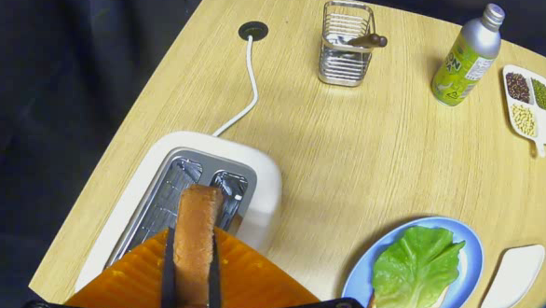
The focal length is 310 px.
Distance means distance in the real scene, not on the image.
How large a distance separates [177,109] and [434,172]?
1.351 ft

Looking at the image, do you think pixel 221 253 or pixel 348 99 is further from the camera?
pixel 348 99

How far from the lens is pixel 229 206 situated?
0.740 feet

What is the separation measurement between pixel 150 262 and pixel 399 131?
405 mm

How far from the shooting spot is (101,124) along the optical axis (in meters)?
0.826

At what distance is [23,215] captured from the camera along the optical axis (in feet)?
2.076

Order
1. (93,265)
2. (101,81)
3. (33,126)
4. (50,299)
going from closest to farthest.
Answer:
(93,265) < (50,299) < (33,126) < (101,81)

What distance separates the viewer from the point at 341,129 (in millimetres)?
439

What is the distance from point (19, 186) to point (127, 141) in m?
0.473

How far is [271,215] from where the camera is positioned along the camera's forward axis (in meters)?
0.223

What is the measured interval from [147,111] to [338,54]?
1.040 ft

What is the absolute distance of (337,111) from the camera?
44.9 cm

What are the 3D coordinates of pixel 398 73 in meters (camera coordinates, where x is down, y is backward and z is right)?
(-0.140, -0.466, 0.217)

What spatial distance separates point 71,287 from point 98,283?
1.273 ft

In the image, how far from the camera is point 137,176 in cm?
24.0

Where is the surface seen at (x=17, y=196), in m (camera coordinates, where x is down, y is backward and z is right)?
(0.165, -0.602, -0.660)

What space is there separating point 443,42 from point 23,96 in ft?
3.097

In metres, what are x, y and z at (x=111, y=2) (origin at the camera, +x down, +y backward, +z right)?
(-0.463, -0.636, -0.415)

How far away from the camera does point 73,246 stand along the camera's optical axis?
0.373 meters

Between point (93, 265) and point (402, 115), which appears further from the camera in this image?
point (402, 115)

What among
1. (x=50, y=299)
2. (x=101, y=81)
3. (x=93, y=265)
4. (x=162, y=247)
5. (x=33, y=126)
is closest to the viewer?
(x=162, y=247)

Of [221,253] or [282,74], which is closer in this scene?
[221,253]

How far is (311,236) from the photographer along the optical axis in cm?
38.1
